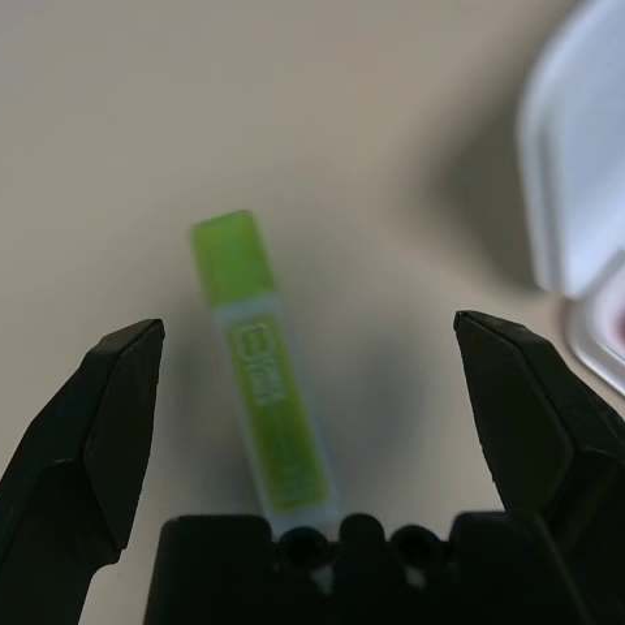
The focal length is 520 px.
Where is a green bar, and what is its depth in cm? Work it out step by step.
Position in the image: (258, 369)
Opposite edges: (235, 382), (294, 366)
Apparent size = √((294 - 235)² + (382 - 366)²) = 61 px
Physical size ≈ 2.1 cm
Distance = focal length · physical size / apparent size = 520 · 2.1 / 61 = 17.9 cm
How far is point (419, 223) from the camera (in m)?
0.189
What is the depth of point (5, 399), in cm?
18.8
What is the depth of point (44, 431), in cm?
8.0
